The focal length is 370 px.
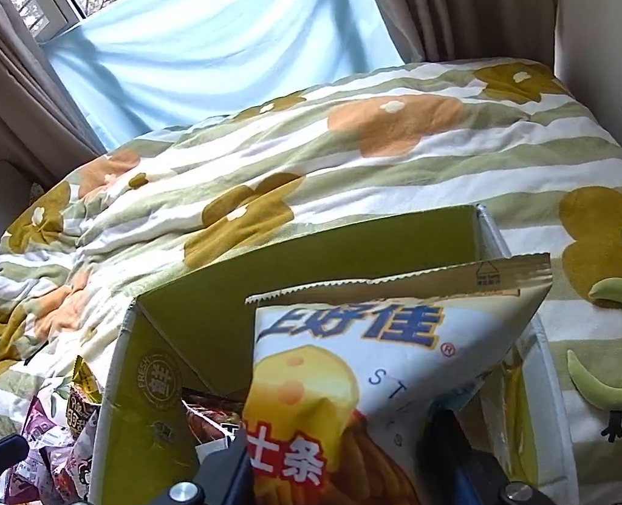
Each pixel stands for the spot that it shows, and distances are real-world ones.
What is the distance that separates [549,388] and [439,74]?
0.98 metres

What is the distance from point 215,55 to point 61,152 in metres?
0.71

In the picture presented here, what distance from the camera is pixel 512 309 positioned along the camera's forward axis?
9.0cm

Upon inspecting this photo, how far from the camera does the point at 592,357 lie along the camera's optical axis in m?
0.36

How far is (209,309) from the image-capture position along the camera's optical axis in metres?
0.25

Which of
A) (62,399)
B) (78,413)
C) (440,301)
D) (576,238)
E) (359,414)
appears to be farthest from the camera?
(576,238)

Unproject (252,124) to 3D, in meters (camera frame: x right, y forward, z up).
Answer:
(-0.161, 0.974, 0.356)

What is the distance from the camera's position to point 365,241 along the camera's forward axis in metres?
0.21

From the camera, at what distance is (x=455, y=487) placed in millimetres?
70

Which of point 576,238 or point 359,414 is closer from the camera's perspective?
point 359,414

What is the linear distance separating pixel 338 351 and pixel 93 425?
10.94 inches

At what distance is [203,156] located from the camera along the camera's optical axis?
96.2cm

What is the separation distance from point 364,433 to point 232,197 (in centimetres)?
77.0

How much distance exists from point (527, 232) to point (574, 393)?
0.849 feet

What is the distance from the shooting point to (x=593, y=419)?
314mm

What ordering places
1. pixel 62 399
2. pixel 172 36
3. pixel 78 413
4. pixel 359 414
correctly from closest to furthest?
pixel 359 414
pixel 78 413
pixel 62 399
pixel 172 36

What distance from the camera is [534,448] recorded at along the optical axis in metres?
0.12

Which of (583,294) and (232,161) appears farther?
(232,161)

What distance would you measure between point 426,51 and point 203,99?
2.686ft

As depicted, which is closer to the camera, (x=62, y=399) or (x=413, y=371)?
(x=413, y=371)

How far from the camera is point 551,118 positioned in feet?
2.09

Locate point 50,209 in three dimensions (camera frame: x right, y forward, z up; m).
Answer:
(-0.898, 1.054, 0.197)

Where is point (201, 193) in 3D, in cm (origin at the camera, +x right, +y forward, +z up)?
(-26.2, 86.6, 14.7)
